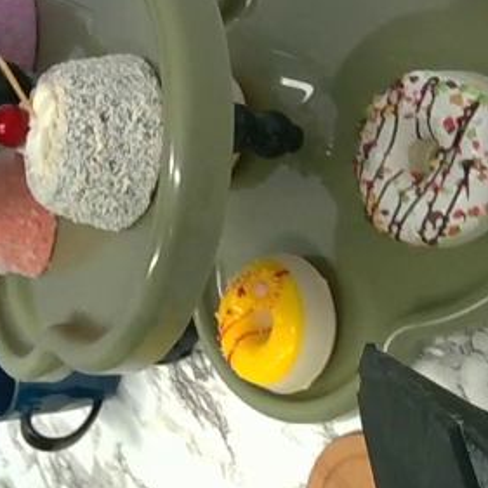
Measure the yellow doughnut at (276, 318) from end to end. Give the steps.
Actual size ≈ 6.5 cm
Edges: (276, 257), (276, 391)
Apparent size = 391 − 257 = 134 px
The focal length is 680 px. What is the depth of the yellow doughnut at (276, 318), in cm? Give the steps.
Depth = focal length × actual size / apparent size = 680 × 6.5 / 134 = 33.0 cm
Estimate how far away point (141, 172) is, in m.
0.203
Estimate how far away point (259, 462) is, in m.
0.385
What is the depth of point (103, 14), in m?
0.248
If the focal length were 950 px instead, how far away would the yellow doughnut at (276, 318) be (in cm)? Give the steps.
Depth = focal length × actual size / apparent size = 950 × 6.5 / 134 = 46.1 cm
